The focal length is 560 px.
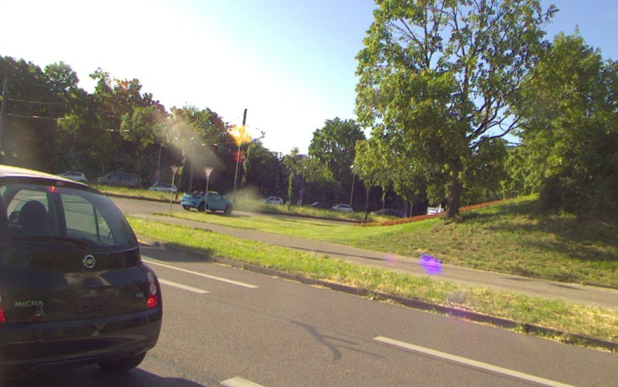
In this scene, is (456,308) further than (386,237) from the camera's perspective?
No

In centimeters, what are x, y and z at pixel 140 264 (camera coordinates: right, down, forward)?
(-129, 53, 431)

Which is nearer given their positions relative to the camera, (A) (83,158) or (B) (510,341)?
(B) (510,341)

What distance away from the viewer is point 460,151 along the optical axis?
21461mm

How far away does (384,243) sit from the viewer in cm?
2326

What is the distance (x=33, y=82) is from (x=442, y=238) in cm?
5920

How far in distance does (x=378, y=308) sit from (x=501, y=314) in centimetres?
211

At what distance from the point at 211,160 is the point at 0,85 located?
25812 mm

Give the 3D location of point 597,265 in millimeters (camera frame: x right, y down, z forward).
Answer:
(8588, 2070, 16606)

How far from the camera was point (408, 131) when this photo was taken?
22.0 meters

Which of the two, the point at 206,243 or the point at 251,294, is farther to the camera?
the point at 206,243

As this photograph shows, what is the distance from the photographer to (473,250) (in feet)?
64.6

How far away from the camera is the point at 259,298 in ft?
29.8

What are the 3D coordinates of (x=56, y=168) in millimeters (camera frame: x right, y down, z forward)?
(-31131, -2925, 69593)

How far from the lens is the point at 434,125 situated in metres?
21.1

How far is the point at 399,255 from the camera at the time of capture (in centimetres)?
1993

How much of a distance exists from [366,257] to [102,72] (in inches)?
2638

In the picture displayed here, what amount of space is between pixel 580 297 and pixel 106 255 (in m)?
12.0

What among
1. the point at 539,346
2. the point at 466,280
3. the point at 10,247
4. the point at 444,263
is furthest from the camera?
the point at 444,263

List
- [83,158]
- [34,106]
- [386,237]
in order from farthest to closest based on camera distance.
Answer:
[83,158] > [34,106] > [386,237]

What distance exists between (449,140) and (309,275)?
31.8ft

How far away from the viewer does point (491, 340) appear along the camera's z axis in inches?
322

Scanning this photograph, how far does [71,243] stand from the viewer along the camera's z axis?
12.6 ft
